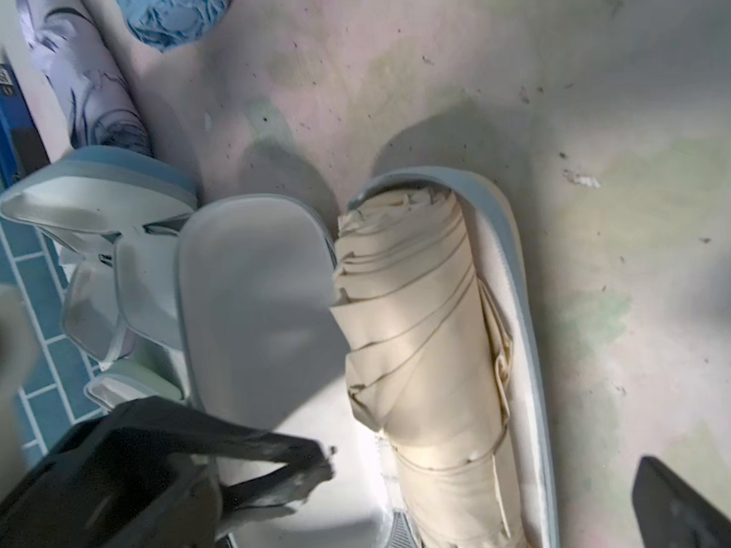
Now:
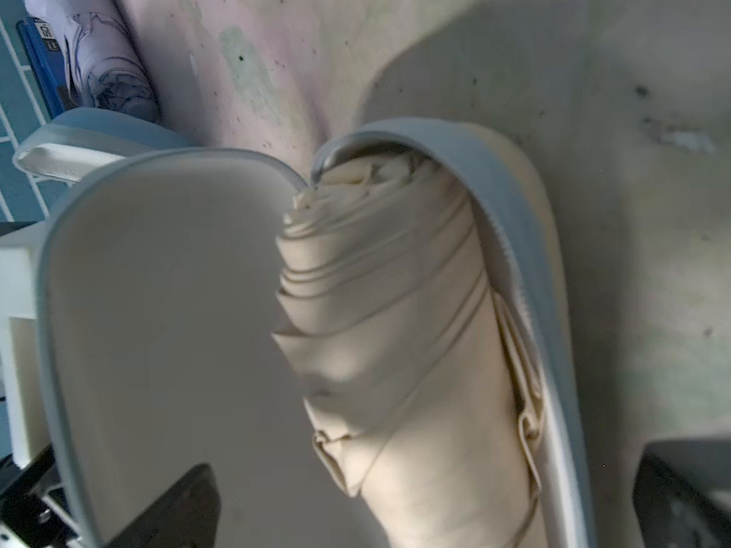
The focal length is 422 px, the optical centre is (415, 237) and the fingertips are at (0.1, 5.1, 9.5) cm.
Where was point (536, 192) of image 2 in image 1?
[508, 211]
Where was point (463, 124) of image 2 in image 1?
[464, 171]
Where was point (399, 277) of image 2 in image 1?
[428, 260]
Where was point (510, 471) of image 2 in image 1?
[490, 398]
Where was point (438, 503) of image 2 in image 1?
[446, 415]
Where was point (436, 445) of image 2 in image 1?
[446, 371]
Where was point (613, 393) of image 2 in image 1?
[551, 339]
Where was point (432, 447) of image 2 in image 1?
[444, 372]
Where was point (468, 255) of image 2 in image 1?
[465, 249]
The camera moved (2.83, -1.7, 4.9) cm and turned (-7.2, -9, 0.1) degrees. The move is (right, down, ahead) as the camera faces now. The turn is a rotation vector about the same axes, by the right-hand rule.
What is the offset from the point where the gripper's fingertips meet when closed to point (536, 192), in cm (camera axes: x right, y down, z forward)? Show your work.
Match in image 1: (508, 211)
Lens distortion: small
Corrected for the turn = (508, 211) rotated by (7.2, 9, -0.1) degrees = (583, 154)
Disparity in x = 583 - 536 = 47 px
Pixels from centre = 583 - 415 = 168 px
Depth = (focal length · move right - pixels from centre · move ahead) / disparity = (422 · 2.83 - 168 · 4.9) / 47 = (1194.26 - 823.2) / 47 = 371.06 / 47 = 7.9 cm
Right of the camera = (x - centre x) · depth / focal length = (536 - 415) · 7.9 / 422 = 2.3 cm
Down from the camera = (y - centre y) · depth / focal length = (192 - 237) · 7.9 / 422 = -0.8 cm
Offset = (right, down, depth) - fingertips = (2.3, -0.8, 7.9) - (0.1, 5.1, 9.5) = (2.2, -5.9, -1.6) cm
Between the fingers? no
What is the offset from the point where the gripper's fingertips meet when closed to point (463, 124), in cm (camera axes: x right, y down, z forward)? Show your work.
Match in image 1: (464, 171)
Lens distortion: small
Corrected for the turn = (464, 171) rotated by (7.2, 9, -0.1) degrees = (535, 112)
Disparity in x = 535 - 463 = 72 px
Pixels from centre = 535 - 415 = 120 px
Depth = (focal length · move right - pixels from centre · move ahead) / disparity = (422 · 2.83 - 120 · 4.9) / 72 = (1194.26 - 588) / 72 = 606.26 / 72 = 8.4 cm
Right of the camera = (x - centre x) · depth / focal length = (463 - 415) · 8.4 / 422 = 1.0 cm
Down from the camera = (y - centre y) · depth / focal length = (124 - 237) · 8.4 / 422 = -2.2 cm
Offset = (right, down, depth) - fingertips = (1.0, -2.2, 8.4) - (0.1, 5.1, 9.5) = (0.9, -7.3, -1.1) cm
Between the fingers? no
